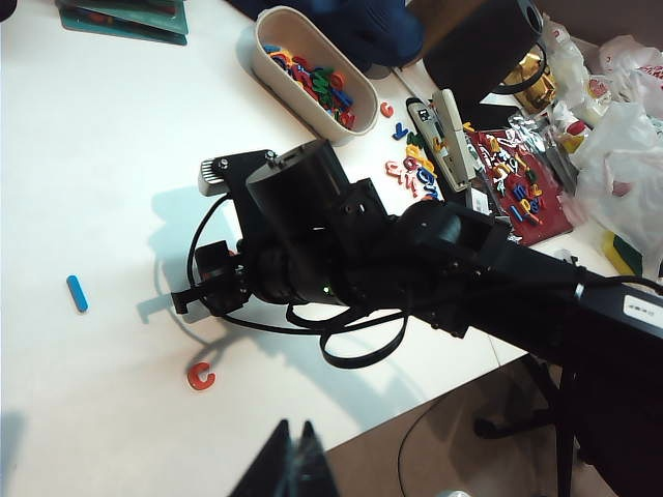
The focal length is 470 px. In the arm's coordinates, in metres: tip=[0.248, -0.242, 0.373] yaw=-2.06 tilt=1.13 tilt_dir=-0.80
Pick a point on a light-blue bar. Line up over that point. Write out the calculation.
Light-blue bar: at (78, 293)
Where the gripper would land: (70, 496)
Error right in the image ≈ -0.036 m
Error up in the image ≈ 0.149 m
Image right, in the arm's axes = (cos(yaw), sin(yaw)) = (cos(-2.06), sin(-2.06)) = (-0.470, -0.883)
Image up, in the arm's axes = (-sin(yaw), cos(yaw)) = (0.883, -0.470)
Move = error right × image right + error up × image up = -0.036 × (-0.470, -0.883) + 0.149 × (0.883, -0.470) = (0.148, -0.038) m
Goal = tip + move = (0.248, -0.242) + (0.148, -0.038) = (0.396, -0.280) m
Distance to move = √(0.148² + (-0.038)²) = 0.153 m
Lined up to begin with (within 0.02 m)? 0.153 ≥ 0.02, so no
